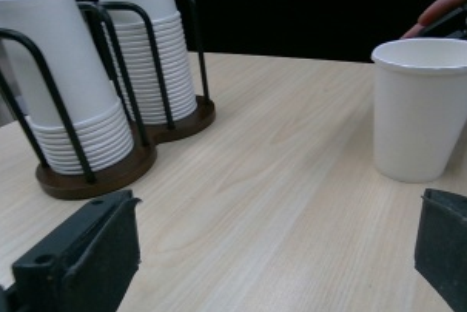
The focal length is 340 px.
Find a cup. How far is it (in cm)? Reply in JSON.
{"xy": [432, 70], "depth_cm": 20.6}
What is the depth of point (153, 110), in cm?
34.4
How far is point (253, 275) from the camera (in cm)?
20.0
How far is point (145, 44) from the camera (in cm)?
30.5
